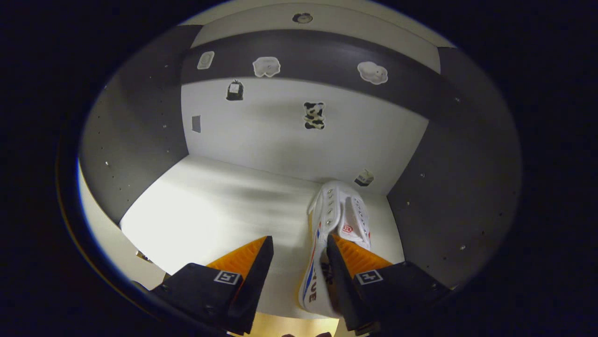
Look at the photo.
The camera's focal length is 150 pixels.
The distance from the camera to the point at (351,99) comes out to 197 millimetres.
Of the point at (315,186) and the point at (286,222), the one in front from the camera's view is the point at (286,222).
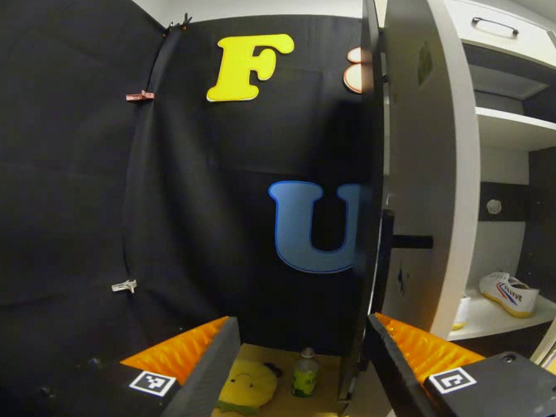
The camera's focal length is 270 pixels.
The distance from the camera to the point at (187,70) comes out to 828 millimetres.
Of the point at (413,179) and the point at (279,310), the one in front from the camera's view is the point at (413,179).
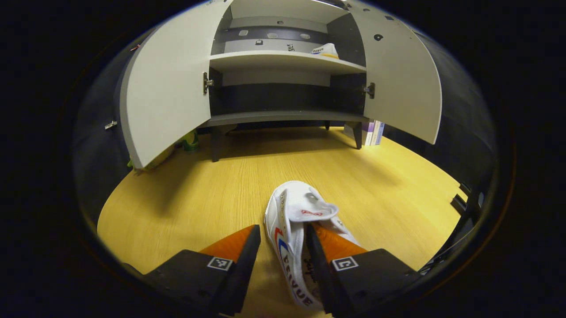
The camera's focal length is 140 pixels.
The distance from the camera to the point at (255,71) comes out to 481 millimetres.
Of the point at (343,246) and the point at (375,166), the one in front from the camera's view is the point at (343,246).
